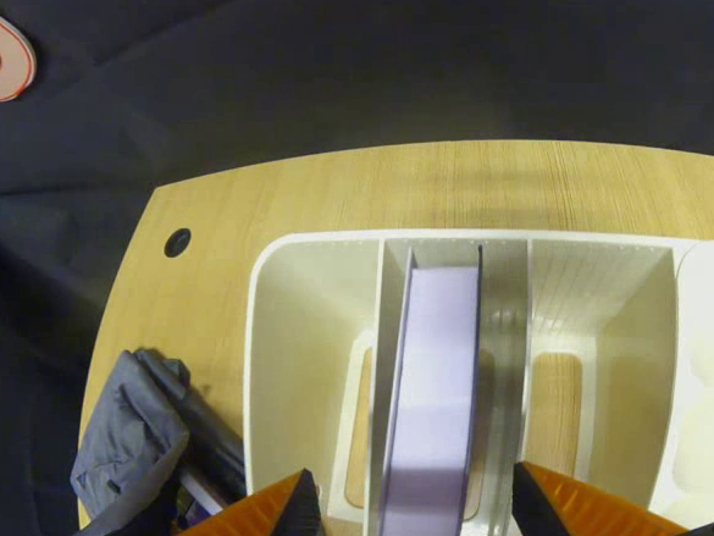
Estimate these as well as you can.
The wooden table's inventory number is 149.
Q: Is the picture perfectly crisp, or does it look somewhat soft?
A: It looks somewhat soft, with little fine detail.
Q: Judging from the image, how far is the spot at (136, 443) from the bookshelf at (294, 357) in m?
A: It's about 0.276 m.
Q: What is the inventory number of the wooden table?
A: The wooden table's inventory number is 149.
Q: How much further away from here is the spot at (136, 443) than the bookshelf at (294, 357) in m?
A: Something like 0.076 m.
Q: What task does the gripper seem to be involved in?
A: Probably placing or removing an item in a divided holder
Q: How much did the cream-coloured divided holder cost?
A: Can't tell from the photo
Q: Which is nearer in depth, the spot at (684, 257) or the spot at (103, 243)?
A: The spot at (684, 257) is nearer.
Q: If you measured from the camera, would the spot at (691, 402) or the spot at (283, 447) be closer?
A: Closer: the spot at (691, 402)
